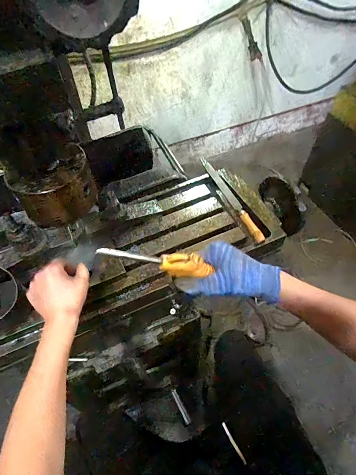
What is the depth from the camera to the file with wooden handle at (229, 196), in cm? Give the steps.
Opposite edges: (200, 159), (262, 243)
Actual size parallel to the image plane ≈ 23.8 cm
Apparent size = √((262 − 200)² + (243 − 159)²) = 104 px
Focal length ≈ 290 px
Depth = focal length × actual size ÷ apparent size = 290 × 23.8 ÷ 104 = 66.4 cm
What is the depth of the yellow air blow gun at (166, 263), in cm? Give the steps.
Opposite edges: (97, 253), (203, 260)
Actual size parallel to the image plane ≈ 12.5 cm
Apparent size = √((203 − 97)² + (260 − 253)²) = 106 px
Depth = focal length × actual size ÷ apparent size = 290 × 12.5 ÷ 106 = 34.2 cm
